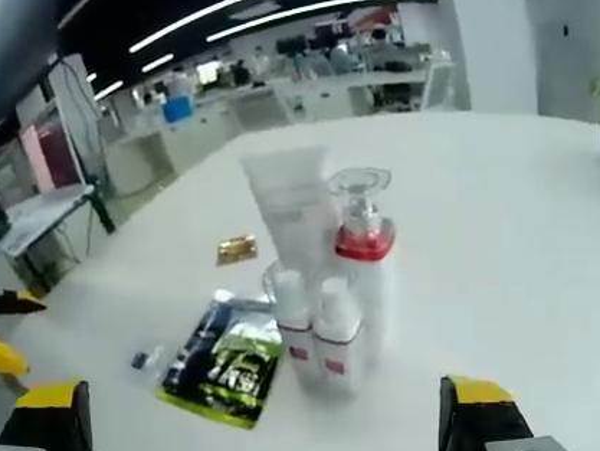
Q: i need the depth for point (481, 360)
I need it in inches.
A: 8.7 in
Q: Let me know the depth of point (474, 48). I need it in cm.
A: 197.0 cm
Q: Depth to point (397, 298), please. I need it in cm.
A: 31.2 cm
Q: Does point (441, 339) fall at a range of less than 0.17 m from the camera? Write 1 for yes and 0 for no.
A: 0
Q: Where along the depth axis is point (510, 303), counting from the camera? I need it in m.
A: 0.262 m
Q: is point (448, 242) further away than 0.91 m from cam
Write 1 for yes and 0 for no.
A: 0
